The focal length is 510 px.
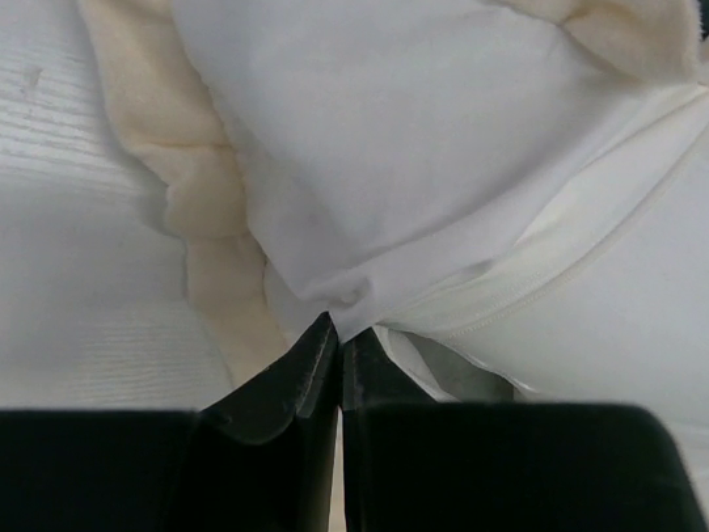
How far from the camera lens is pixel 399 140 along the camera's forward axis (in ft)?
0.492

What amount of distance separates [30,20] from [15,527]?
21.9 cm

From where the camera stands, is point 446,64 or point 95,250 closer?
point 446,64

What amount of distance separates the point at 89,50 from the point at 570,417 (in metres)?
0.226

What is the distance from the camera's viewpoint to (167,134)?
202mm

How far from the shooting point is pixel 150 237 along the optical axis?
8.71 inches

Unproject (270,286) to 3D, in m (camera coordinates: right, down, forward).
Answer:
(-0.040, 0.010, 0.245)

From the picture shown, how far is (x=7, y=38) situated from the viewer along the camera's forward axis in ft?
0.620

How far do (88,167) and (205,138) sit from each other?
0.159 ft

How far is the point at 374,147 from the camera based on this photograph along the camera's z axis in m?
0.151

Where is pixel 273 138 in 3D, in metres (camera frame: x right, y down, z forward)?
(-0.025, -0.040, 0.161)

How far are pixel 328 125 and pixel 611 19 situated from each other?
84 millimetres

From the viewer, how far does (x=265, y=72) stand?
0.515 feet

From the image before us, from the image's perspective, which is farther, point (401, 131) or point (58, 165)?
point (58, 165)

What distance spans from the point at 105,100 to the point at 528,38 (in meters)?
0.150

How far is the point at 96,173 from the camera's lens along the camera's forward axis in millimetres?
209

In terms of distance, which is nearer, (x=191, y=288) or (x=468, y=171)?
(x=468, y=171)

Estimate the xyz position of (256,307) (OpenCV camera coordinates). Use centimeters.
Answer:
(-4.7, 2.0, 24.9)

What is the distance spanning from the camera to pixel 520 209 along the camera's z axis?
5.08 inches

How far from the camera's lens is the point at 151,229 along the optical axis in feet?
0.724

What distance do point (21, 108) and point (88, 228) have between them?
50mm
